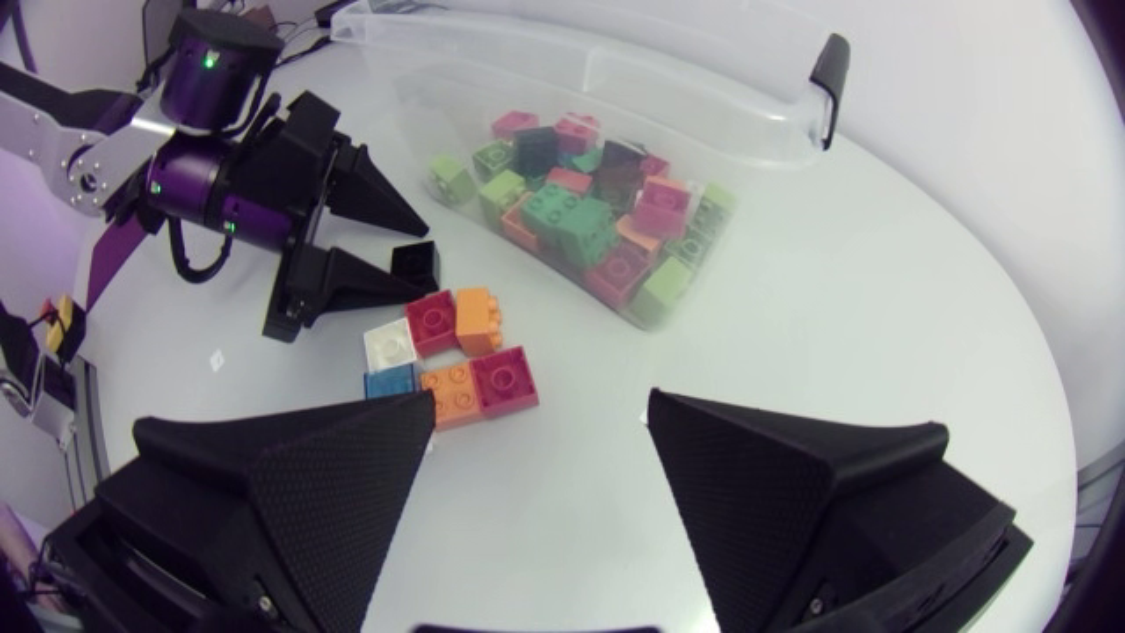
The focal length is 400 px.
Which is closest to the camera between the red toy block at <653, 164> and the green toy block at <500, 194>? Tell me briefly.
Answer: The red toy block, by the look of it.
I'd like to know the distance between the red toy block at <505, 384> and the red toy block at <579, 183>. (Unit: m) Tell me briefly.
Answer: 0.119 meters
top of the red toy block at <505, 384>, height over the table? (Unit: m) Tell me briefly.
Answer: Its top is 0.025 meters up.
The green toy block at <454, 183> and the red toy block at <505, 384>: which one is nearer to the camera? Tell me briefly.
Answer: It looks like the red toy block is nearer.
